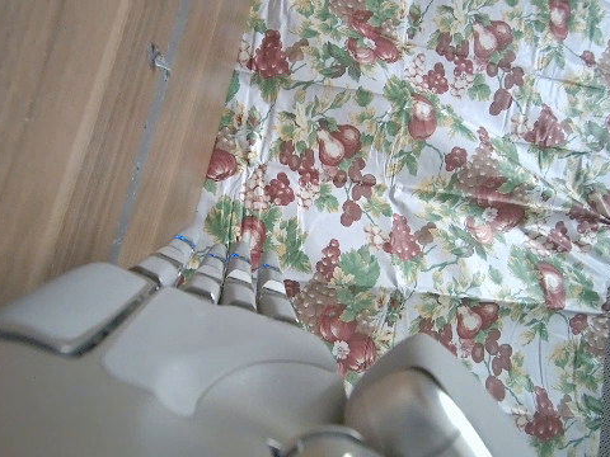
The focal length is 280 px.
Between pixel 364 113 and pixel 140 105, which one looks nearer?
pixel 140 105

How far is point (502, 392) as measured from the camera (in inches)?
22.07

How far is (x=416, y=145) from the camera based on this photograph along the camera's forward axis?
0.577 metres

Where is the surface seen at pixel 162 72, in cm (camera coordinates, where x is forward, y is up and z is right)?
(24.2, 12.6, -12.6)

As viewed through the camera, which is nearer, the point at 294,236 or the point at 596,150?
the point at 294,236

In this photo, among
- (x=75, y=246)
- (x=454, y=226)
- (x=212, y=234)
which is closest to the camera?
(x=75, y=246)

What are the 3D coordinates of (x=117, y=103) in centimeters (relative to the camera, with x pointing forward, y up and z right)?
(18.6, 7.9, -12.9)

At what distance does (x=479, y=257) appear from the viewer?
1.923 ft

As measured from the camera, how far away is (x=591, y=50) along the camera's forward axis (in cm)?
68.4

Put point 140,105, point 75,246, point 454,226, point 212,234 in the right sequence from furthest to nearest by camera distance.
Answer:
point 454,226 > point 212,234 > point 140,105 > point 75,246

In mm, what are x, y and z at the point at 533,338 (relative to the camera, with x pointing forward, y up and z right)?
(597, -204, 453)

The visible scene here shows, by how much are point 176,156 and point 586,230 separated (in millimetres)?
815

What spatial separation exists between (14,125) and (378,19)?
26.47 inches

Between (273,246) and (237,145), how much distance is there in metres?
0.194

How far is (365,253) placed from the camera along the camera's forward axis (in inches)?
21.20

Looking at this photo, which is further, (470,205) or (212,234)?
(470,205)

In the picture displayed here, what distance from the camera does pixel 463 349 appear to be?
0.566m

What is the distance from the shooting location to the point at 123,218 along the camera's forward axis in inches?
9.11

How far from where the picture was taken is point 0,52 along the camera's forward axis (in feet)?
0.336

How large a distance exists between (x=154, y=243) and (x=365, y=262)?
0.360 m

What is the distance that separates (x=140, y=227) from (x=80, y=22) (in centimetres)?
17.1

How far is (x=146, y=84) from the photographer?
21.9cm

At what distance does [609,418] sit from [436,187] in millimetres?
537
